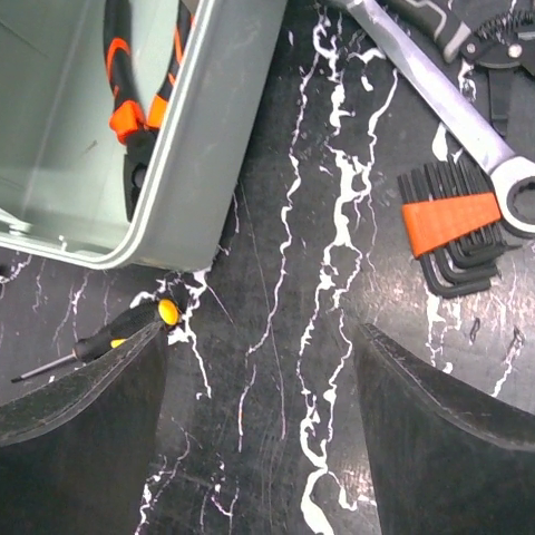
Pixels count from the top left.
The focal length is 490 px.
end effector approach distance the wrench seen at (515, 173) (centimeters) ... 13
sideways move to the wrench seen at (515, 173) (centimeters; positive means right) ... +14
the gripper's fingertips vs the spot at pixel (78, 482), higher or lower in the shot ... higher
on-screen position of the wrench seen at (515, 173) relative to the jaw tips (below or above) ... above
